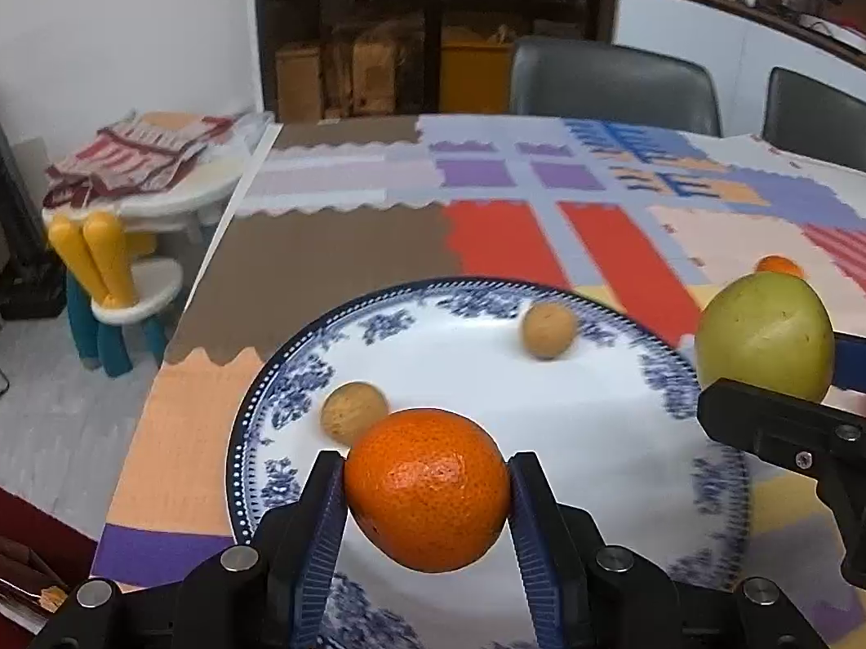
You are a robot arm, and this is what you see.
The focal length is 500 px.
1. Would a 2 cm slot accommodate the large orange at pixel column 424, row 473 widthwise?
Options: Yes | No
No
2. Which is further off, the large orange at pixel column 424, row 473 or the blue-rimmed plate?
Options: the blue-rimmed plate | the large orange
the blue-rimmed plate
